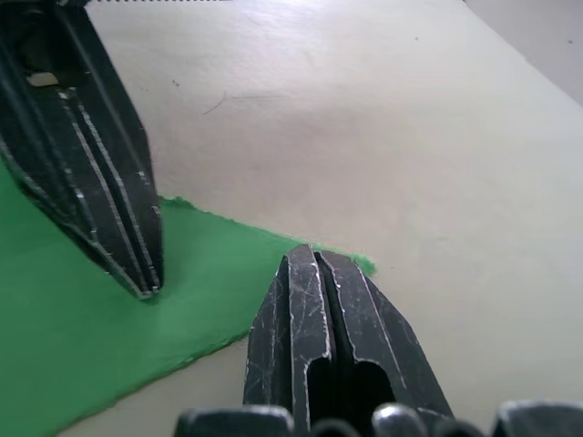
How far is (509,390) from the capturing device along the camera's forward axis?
0.316 ft

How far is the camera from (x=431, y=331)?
10.2 centimetres

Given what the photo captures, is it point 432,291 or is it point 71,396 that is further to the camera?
point 432,291

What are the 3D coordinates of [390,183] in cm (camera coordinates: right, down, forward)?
(3.7, -1.2, 13.5)

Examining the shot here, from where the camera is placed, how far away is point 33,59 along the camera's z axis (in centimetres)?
9.0

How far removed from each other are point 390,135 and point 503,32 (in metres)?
0.170

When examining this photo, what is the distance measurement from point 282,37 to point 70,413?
0.181 meters

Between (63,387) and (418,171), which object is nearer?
(63,387)

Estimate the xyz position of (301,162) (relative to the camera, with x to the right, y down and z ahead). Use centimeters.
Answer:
(0.4, -2.0, 13.3)

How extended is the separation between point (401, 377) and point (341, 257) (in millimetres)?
34

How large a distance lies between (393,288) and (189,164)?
0.258 ft

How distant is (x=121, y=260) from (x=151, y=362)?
0.026 m

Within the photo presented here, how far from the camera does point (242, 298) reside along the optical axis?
0.314 ft

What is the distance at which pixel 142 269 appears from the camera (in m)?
0.087

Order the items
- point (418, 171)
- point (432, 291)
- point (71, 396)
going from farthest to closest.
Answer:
point (418, 171) > point (432, 291) > point (71, 396)

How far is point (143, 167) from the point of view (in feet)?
0.294

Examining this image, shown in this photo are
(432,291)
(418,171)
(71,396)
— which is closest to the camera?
(71,396)

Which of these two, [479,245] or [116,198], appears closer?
[116,198]

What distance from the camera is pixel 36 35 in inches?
3.51

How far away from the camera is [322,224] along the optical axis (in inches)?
4.62

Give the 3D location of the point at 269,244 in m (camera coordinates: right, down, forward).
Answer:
(-0.007, 0.009, 0.109)

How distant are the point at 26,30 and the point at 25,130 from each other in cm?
2.9

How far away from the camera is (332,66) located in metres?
0.177
